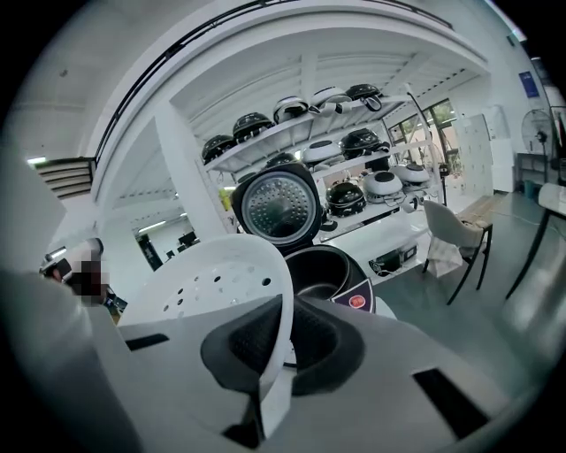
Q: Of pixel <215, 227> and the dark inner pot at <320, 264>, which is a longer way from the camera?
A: pixel <215, 227>
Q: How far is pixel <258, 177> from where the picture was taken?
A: 37.5cm
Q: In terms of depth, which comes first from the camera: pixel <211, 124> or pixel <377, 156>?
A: pixel <377, 156>
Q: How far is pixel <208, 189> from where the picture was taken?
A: 99.8cm
